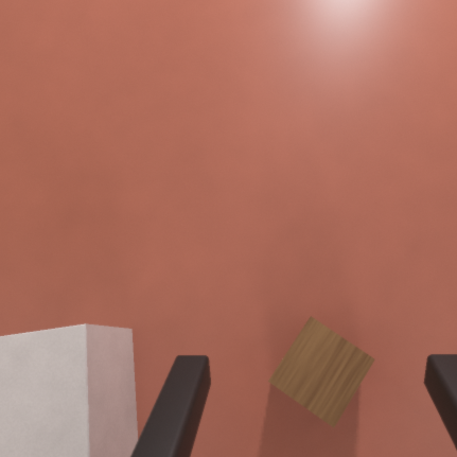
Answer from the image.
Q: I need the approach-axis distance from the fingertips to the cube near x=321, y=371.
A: 1.3 cm.
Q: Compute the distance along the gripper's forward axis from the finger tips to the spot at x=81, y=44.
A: 14.4 cm.
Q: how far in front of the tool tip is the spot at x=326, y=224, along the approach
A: 8.1 cm.
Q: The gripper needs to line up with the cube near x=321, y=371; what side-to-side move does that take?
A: Right: 0.3 cm.
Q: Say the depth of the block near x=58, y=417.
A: 14.7 cm.
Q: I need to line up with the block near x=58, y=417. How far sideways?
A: Left: 9.7 cm.
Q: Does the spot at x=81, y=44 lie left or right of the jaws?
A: Left.
